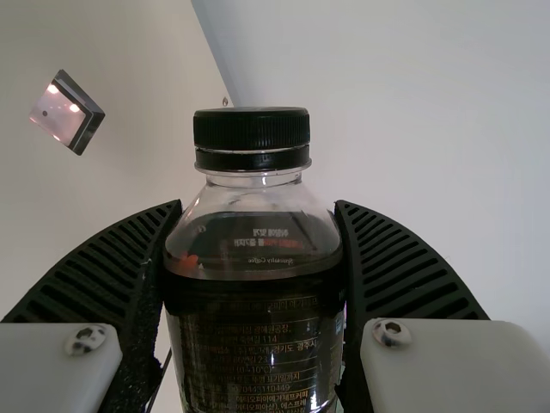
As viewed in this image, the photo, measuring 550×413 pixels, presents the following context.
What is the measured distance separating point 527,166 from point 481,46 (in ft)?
0.814

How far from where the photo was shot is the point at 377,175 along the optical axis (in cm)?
67.5

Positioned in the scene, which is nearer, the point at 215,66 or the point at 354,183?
the point at 215,66

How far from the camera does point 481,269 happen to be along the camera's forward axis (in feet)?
2.768

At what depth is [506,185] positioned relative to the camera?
1.979 ft

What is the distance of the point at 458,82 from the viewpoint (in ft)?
1.585

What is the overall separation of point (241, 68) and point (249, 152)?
1.760ft

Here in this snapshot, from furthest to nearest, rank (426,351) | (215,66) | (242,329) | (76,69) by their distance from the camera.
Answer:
(215,66) > (76,69) > (242,329) > (426,351)

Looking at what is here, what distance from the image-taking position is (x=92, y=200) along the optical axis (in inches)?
14.00

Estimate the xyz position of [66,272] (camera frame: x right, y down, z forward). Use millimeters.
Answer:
(-54, 18, 86)

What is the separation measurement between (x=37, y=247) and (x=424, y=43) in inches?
20.24

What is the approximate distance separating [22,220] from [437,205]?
2.258 feet

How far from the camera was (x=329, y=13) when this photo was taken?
45.3cm

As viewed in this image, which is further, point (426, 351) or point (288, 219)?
point (288, 219)

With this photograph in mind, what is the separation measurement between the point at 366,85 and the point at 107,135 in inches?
15.17

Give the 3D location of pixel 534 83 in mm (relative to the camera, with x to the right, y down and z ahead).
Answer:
(355, -162, 454)

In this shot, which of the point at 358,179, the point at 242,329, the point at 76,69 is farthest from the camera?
the point at 358,179

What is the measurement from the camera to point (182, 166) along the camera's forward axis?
51.1cm

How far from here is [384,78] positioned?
20.18 inches

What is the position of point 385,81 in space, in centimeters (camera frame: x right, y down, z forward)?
(17.1, -18.6, 51.6)

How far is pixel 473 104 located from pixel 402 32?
164 mm

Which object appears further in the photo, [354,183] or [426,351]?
[354,183]

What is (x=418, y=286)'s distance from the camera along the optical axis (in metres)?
0.084
